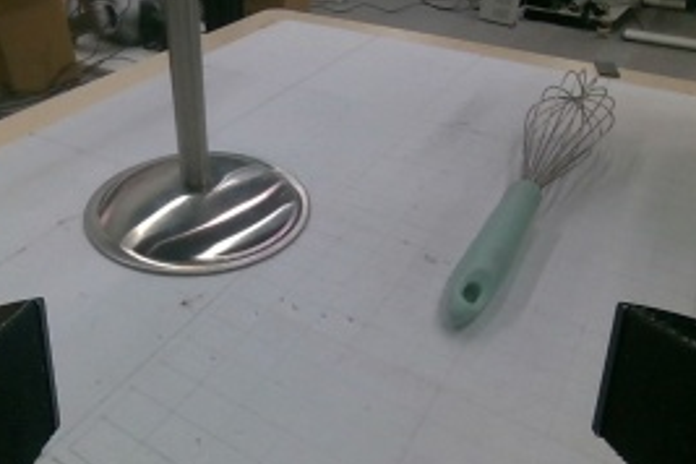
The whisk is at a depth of 19.3 inches.
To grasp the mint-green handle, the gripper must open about 0.9 inches.
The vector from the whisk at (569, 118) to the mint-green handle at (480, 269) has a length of 11.2 inches.
